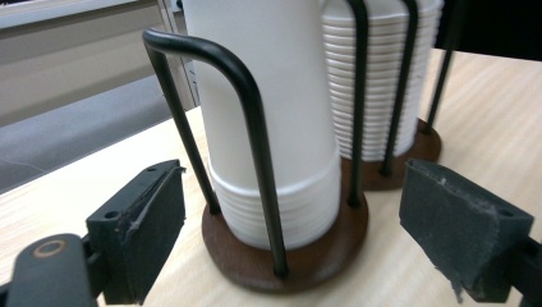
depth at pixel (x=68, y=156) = 143.2 cm
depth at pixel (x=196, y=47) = 8.0 cm
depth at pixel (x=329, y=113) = 13.0 cm
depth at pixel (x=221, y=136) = 12.2 cm
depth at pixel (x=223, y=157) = 13.1 cm
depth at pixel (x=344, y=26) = 15.5 cm
